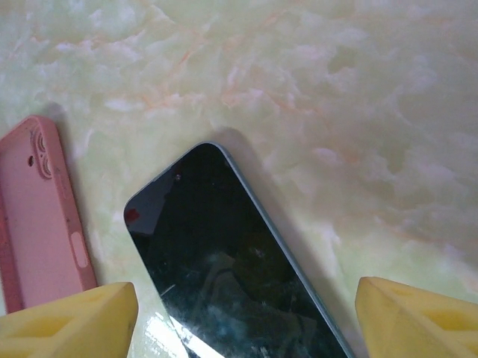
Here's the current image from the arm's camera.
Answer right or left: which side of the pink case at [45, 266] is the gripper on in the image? Right.
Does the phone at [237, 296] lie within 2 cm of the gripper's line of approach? No.
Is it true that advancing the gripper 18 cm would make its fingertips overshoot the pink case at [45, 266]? Yes.
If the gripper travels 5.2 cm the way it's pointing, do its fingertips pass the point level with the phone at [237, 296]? Yes.
